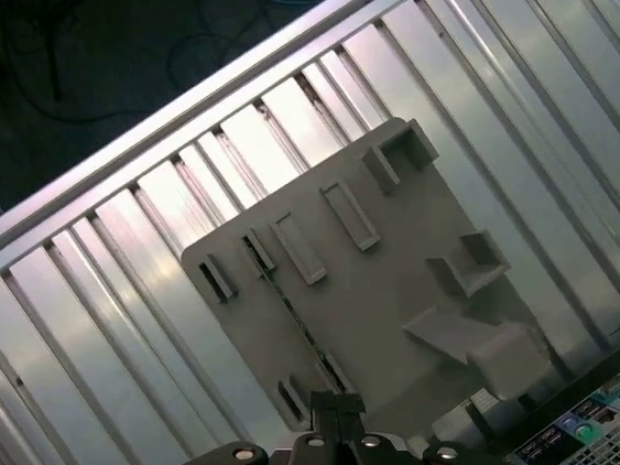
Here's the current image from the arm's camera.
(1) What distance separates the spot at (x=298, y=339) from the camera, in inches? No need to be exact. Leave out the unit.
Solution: 13
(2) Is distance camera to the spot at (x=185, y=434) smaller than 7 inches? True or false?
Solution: false
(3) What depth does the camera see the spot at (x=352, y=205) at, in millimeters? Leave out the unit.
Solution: 328
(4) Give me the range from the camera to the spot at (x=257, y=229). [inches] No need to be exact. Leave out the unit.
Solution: 13
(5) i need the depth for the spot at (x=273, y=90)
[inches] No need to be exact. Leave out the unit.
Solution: 14
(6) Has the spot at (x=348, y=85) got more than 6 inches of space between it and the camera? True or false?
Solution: true
